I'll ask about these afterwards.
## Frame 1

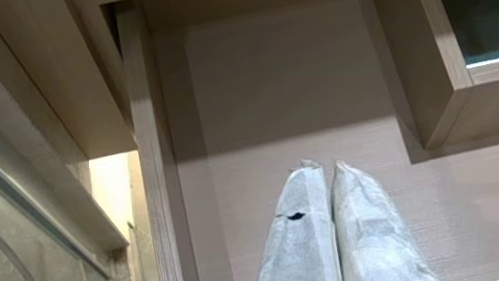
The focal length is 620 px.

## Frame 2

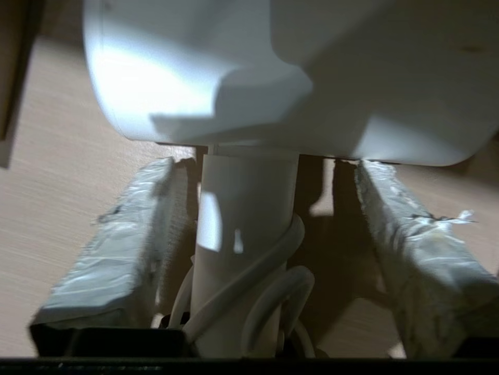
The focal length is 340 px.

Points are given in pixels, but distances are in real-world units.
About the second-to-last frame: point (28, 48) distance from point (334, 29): 31.0 centimetres.
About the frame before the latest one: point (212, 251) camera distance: 55.8 centimetres.
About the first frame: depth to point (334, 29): 65.0 centimetres.
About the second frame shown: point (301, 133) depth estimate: 10.9 centimetres.
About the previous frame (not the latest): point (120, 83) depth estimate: 55.5 centimetres.
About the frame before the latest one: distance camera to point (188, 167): 59.4 centimetres.
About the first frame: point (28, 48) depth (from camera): 48.2 centimetres.
